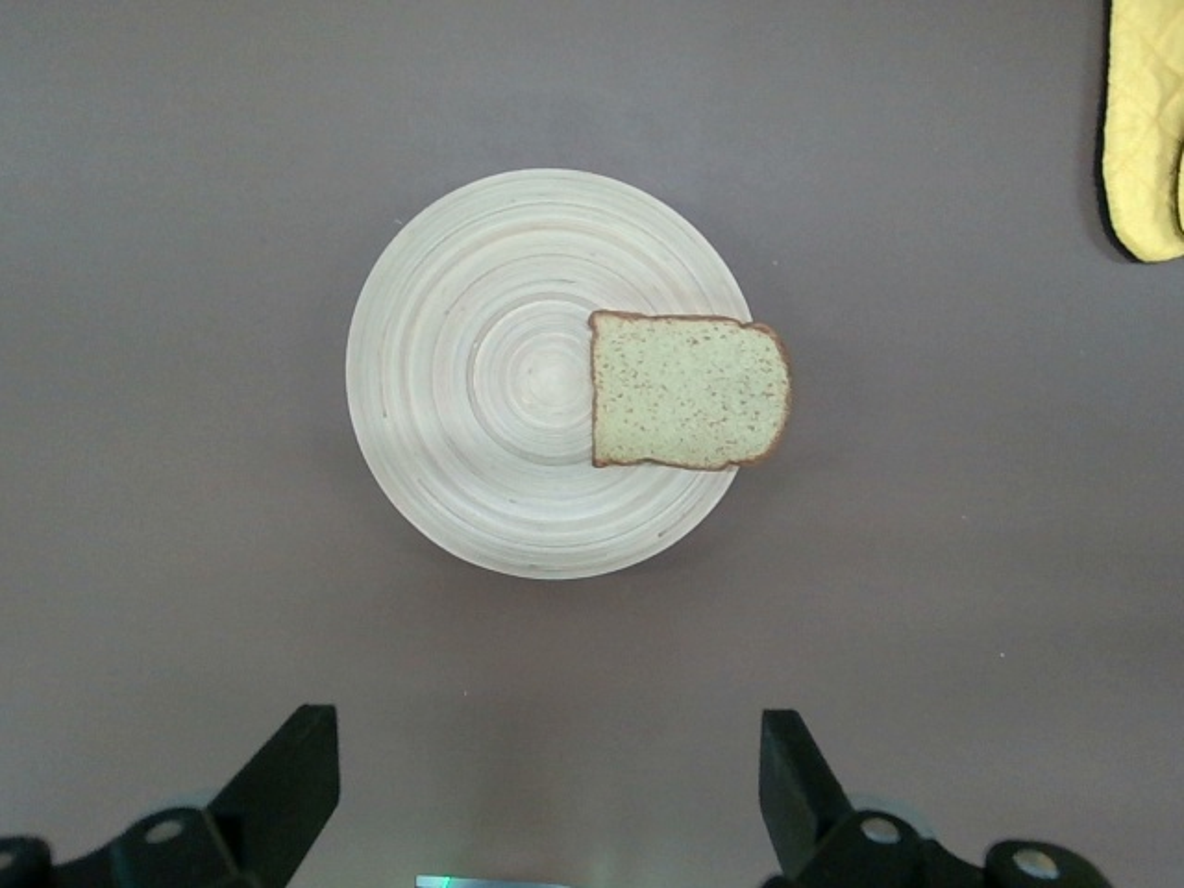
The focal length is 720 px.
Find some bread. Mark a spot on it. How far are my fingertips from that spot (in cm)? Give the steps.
Where the fingertips would meet: at (552, 723), depth ≈ 16.4 cm
Bread: at (689, 393), depth ≈ 51.3 cm
Forward = object depth - fingertip depth = 51.3 - 16.4 = 34.9 cm
Right of the fingertips ≈ 7.5 cm
Down from the fingertips ≈ -10.4 cm
Total distance = sqrt(forward^2 + right^2 + down^2) = sqrt(34.9^2 + 7.5^2 + (-10.4)^2) = 37.2 cm
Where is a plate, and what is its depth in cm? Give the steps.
Location: (481, 409)
Edge pixels: (527, 578), (560, 169)
Span in pixels = sqrt((560 - 527)^2 + (578 - 169)^2) = 410 px
Physical span ≈ 29.9 cm
Distance from the camera = focal length * physical span / span in pixels = 720 * 29.9 / 410 = 52.5 cm
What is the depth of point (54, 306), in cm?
54.4
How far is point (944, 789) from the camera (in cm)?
63.4
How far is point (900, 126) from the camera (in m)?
0.517
